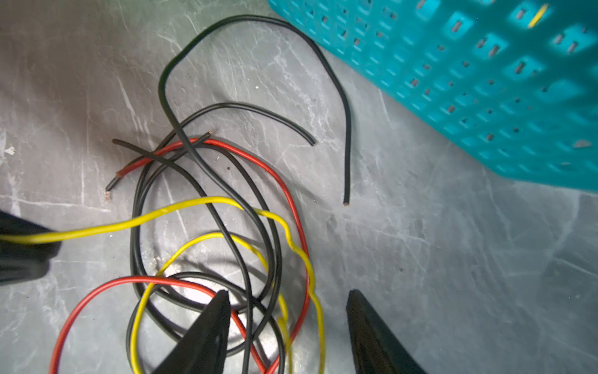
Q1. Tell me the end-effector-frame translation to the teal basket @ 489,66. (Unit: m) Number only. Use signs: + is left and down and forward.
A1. (-0.06, -0.09, 0.02)

